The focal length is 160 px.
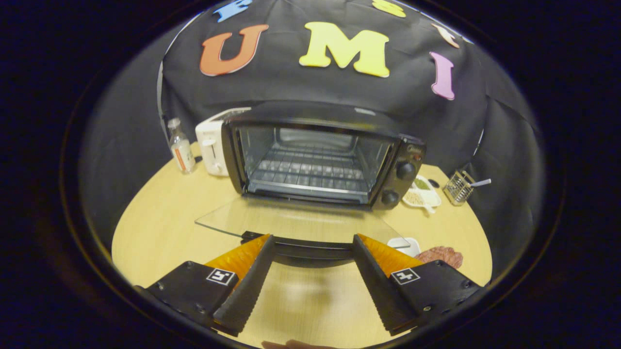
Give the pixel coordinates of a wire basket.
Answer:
(459, 186)

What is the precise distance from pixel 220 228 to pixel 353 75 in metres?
0.677

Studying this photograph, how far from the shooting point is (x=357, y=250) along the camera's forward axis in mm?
124

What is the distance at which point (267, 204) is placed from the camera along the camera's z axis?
32.2 cm

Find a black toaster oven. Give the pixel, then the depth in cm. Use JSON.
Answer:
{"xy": [320, 154], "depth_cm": 44.5}

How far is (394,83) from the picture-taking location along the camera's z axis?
0.451m

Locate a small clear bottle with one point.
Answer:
[181,147]

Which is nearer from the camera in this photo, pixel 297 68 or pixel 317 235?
pixel 317 235

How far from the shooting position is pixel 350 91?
49.5cm

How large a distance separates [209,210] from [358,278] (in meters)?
0.335

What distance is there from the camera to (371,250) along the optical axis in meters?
0.108

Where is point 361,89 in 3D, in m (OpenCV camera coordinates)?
(0.178, -0.384, 0.486)

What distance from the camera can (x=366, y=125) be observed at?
8.95 inches

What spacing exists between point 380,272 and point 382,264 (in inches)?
0.44

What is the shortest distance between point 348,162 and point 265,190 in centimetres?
23.6

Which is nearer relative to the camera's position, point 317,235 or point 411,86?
point 317,235

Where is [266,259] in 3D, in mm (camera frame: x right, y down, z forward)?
(-41, 78, 108)

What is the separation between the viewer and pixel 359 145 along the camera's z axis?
1.380ft

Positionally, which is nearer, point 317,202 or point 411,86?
point 317,202

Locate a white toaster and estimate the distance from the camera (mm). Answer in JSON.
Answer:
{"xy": [211, 145], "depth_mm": 305}

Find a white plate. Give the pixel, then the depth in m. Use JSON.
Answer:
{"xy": [405, 245], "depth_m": 0.214}

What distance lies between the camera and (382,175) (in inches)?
10.22

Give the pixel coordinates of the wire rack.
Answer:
(310, 172)
